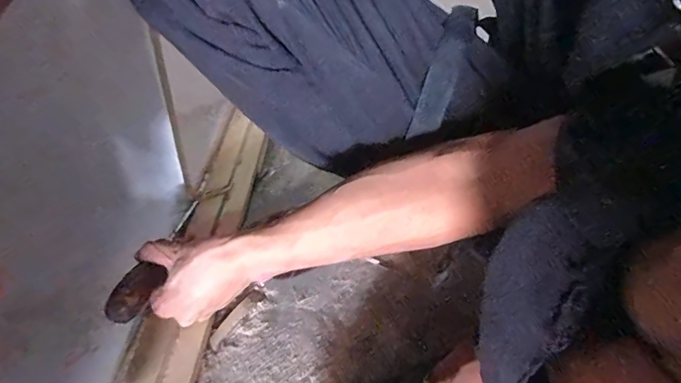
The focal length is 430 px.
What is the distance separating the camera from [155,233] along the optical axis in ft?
1.803

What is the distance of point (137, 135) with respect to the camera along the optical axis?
51.2cm

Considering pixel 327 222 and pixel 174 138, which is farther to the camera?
pixel 174 138

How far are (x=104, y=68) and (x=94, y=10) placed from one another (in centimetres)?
6.2

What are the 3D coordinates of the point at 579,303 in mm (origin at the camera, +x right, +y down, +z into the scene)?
(91, 43, 165)

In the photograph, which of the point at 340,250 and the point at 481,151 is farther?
the point at 340,250

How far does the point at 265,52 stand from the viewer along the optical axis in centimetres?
33.5

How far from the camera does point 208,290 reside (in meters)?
0.396

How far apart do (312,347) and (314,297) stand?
62 mm

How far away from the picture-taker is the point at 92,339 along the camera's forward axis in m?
0.411

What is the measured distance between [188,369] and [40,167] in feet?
0.898

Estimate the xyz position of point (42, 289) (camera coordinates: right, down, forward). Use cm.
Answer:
(-33.4, 11.0, 48.4)

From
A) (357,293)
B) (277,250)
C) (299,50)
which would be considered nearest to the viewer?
(299,50)

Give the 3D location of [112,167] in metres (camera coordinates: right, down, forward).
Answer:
(-0.271, -0.028, 0.514)

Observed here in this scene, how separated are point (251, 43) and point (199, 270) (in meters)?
0.204

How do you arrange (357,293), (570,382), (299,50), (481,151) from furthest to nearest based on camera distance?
(357,293) > (299,50) > (481,151) > (570,382)

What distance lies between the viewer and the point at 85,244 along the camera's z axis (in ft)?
1.684

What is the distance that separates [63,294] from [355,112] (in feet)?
1.309

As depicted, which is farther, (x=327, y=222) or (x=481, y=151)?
(x=327, y=222)

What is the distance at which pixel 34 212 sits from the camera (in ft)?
1.566

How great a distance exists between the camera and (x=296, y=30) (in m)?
0.322

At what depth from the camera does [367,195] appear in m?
0.337
